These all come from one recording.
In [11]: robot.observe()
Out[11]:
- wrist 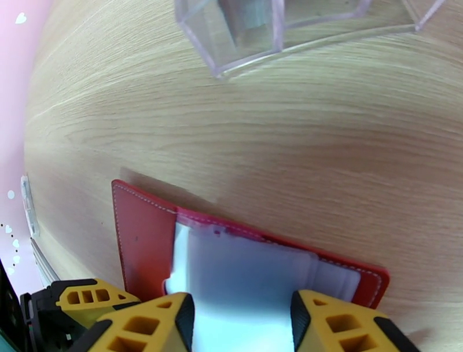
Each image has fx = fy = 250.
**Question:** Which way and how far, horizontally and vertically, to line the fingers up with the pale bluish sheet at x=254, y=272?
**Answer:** Right: 0.4 cm; up: 0.4 cm

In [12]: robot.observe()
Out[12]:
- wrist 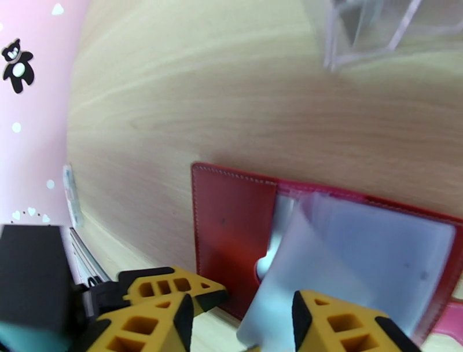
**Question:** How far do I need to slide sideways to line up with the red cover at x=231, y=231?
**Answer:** Left: 0.7 cm

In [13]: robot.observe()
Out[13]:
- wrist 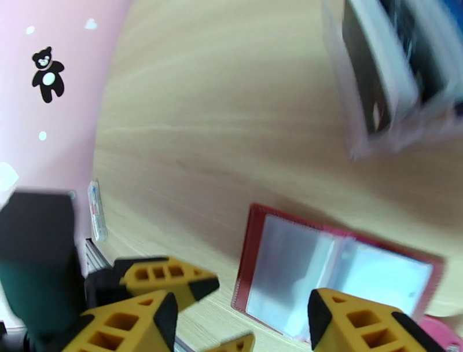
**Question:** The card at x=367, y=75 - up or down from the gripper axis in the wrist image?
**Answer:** Up

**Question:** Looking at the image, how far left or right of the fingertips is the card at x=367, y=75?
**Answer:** Right: 7.0 cm

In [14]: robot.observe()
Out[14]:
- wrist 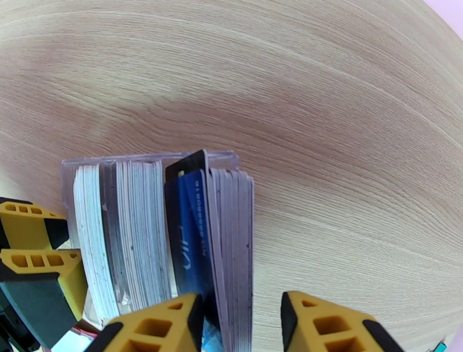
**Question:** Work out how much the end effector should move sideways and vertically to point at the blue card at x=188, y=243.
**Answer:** Left: 2.2 cm; up: 2.1 cm

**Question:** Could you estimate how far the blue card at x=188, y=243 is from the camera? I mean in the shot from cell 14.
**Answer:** 9.2 cm

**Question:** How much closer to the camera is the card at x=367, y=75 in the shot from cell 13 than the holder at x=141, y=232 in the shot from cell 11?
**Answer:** 2.1 cm

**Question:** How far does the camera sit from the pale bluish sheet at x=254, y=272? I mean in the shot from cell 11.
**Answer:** 10.0 cm

